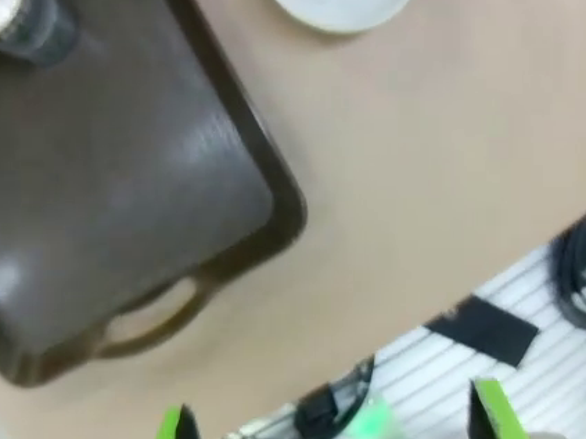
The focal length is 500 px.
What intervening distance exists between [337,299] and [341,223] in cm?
6.3

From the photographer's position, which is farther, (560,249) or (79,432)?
(560,249)

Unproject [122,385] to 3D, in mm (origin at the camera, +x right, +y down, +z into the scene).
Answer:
(-137, 134, 375)

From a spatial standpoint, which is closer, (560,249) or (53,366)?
(53,366)

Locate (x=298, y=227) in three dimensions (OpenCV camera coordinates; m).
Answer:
(0.004, 0.006, 0.364)

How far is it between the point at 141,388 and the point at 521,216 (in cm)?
36.2

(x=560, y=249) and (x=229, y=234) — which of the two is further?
(x=560, y=249)

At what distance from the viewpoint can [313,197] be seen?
38.6 cm

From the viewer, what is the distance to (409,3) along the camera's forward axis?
1.225ft

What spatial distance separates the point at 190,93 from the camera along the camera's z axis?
35.1 centimetres

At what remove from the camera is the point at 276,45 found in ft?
1.185

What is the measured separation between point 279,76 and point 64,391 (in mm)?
303

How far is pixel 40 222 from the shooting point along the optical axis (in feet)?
1.112

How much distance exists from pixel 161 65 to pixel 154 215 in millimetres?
109

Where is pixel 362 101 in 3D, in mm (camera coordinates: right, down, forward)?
(54, -92, 385)

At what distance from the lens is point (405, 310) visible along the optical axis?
416 millimetres

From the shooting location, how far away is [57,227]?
342 mm

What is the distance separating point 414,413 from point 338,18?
48.1cm

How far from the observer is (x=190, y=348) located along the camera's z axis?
383 mm

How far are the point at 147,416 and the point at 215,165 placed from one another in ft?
0.700

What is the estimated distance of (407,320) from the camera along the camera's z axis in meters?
0.417
